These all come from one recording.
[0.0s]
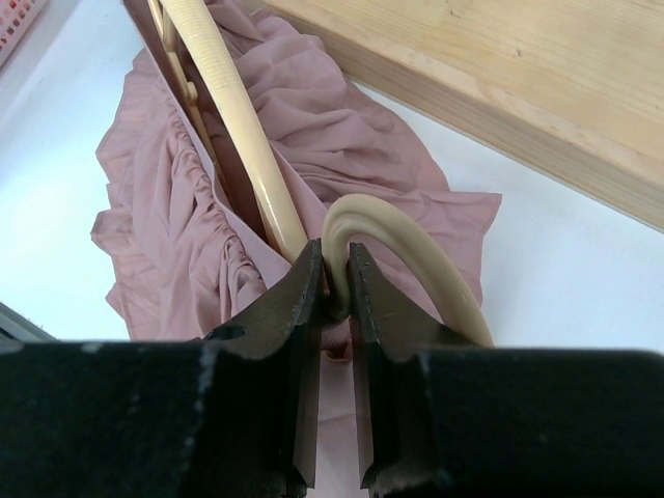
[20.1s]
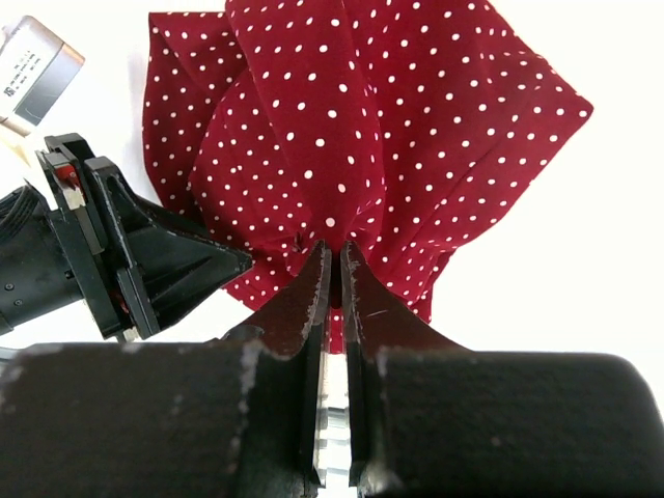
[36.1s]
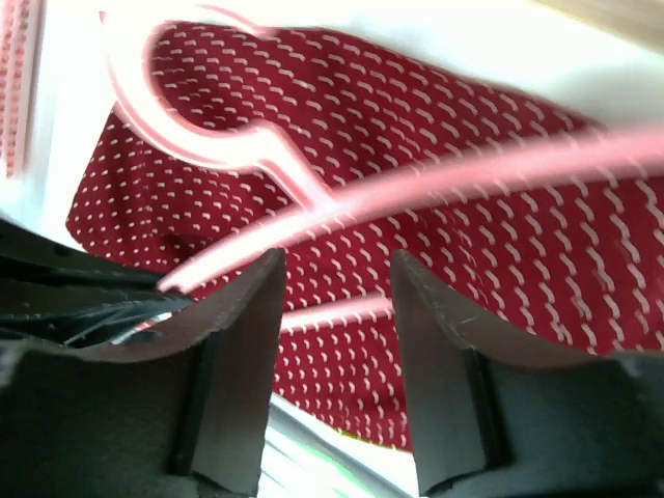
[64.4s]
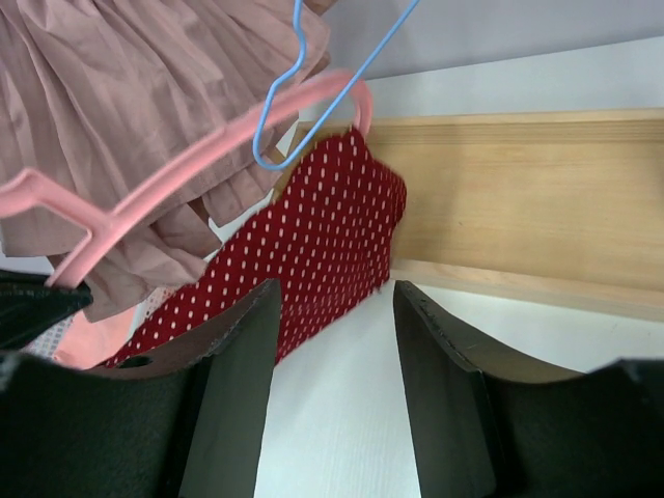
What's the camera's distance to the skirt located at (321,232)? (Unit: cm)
The depth is 37 centimetres.
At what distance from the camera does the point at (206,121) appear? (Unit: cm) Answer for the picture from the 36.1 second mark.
Approximately 33 centimetres.
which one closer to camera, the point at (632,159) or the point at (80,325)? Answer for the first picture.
The point at (632,159) is the nearer one.
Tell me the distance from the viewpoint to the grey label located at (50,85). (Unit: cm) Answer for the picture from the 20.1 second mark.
Maybe 19 centimetres.
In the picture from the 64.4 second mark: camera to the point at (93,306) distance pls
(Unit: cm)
About 35 centimetres from the camera.
